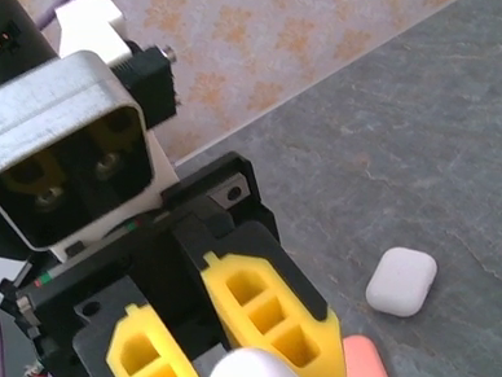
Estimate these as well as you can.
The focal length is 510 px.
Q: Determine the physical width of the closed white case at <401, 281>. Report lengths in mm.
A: roughly 45 mm
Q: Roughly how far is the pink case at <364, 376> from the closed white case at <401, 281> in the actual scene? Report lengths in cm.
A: roughly 8.5 cm
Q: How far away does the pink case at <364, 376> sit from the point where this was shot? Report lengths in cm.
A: roughly 37.3 cm
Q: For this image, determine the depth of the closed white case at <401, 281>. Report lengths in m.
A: roughly 0.405 m
